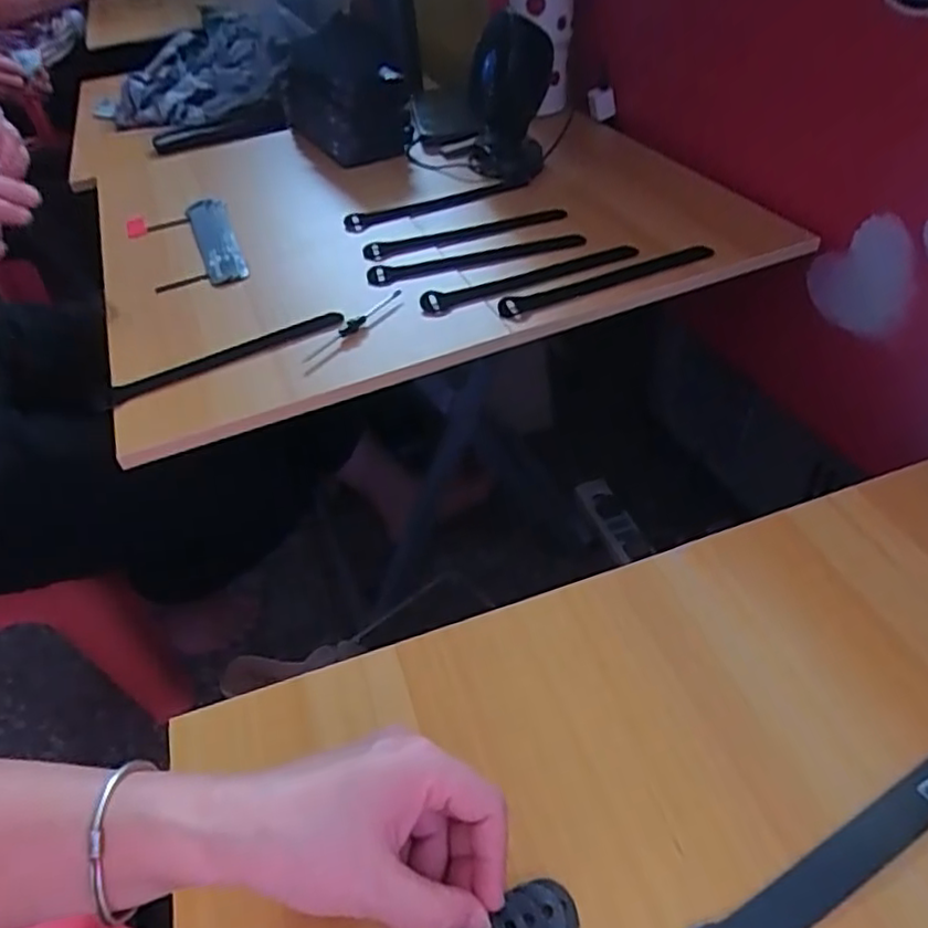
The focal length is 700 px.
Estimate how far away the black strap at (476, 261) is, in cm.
62.3
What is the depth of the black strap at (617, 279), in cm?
59.4
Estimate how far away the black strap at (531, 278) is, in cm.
59.5
